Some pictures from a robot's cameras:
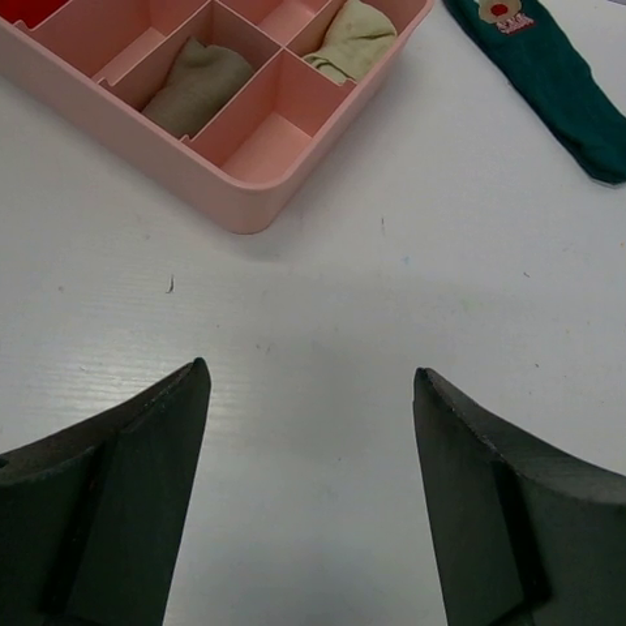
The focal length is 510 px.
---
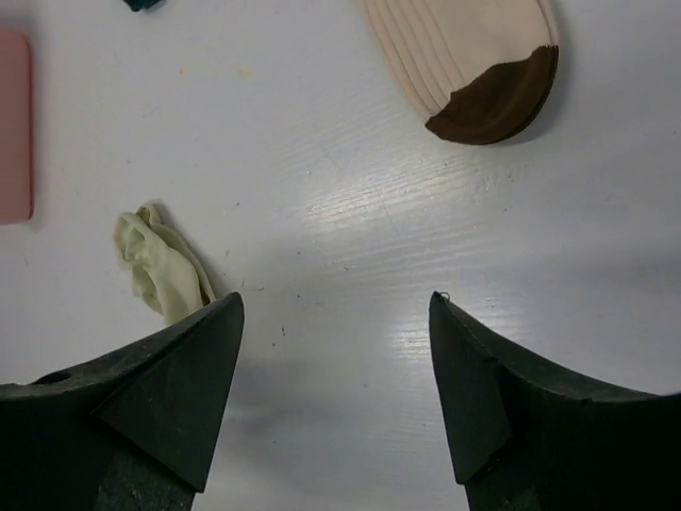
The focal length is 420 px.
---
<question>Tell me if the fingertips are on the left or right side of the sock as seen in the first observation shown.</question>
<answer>Right.</answer>
